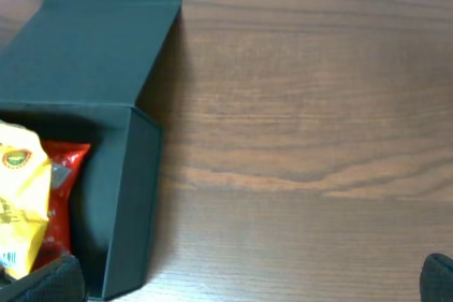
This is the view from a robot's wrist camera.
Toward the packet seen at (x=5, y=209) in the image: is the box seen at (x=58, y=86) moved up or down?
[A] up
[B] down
B
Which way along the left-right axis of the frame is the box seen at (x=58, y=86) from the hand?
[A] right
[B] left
B
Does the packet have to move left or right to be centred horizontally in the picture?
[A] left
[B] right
B
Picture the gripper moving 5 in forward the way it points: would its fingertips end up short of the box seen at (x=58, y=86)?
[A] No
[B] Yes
B
